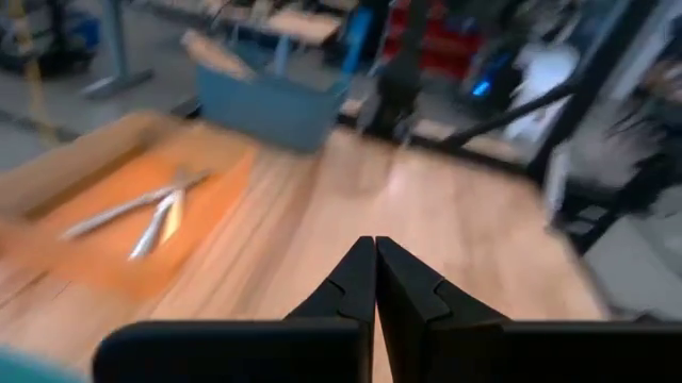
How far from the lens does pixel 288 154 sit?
2.098ft

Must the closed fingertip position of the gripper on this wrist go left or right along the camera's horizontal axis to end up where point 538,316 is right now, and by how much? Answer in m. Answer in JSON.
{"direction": "right", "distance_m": 0.243}

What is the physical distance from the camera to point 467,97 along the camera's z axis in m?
3.82

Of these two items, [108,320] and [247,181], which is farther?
[247,181]

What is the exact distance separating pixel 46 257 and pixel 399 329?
39.9cm

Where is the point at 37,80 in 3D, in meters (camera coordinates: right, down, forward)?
(-2.188, -0.823, 2.442)

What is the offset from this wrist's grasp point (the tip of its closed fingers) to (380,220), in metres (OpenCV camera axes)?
(0.047, 0.021, 0.428)

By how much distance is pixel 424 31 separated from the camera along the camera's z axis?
0.68 metres

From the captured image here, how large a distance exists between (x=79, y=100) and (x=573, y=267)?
294.8 cm

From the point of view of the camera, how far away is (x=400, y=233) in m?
0.52

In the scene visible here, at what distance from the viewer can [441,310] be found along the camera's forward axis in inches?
2.42

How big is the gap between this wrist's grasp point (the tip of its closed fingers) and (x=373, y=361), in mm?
272

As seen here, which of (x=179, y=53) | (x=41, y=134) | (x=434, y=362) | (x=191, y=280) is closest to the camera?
(x=434, y=362)

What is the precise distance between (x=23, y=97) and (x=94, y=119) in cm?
48.3

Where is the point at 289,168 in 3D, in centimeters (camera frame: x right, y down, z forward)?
(-9.5, -4.6, 60.1)

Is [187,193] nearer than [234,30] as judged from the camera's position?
Yes

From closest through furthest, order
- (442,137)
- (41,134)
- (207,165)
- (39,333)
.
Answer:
(39,333)
(207,165)
(442,137)
(41,134)

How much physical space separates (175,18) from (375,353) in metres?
4.77

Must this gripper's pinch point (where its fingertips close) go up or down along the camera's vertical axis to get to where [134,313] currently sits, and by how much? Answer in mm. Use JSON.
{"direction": "down", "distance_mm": 92}

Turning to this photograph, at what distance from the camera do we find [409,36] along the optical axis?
0.69 m

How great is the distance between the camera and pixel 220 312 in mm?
344

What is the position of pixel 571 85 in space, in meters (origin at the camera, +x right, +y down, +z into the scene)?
(0.457, -0.220, 0.685)

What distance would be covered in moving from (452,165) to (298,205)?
16.16 inches

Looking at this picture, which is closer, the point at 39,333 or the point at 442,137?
the point at 39,333

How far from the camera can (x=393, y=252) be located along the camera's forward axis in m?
0.09

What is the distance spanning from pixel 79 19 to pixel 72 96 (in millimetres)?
1033

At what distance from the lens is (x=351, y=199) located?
566 millimetres
